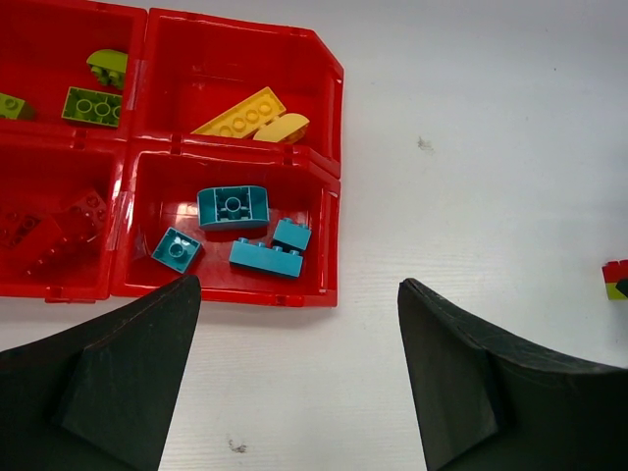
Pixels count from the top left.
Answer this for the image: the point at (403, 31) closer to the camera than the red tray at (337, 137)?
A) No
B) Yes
A
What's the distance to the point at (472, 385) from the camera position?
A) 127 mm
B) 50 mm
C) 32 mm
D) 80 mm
D
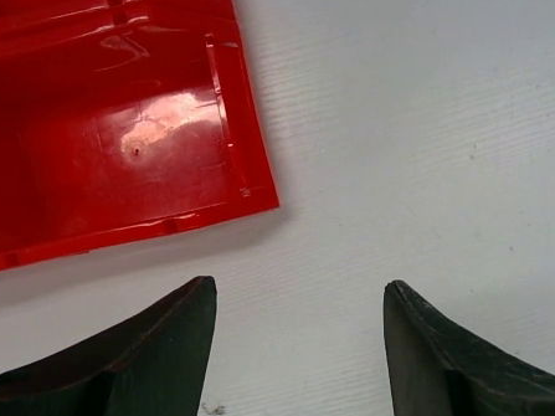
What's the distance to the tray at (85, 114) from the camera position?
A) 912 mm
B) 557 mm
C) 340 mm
C
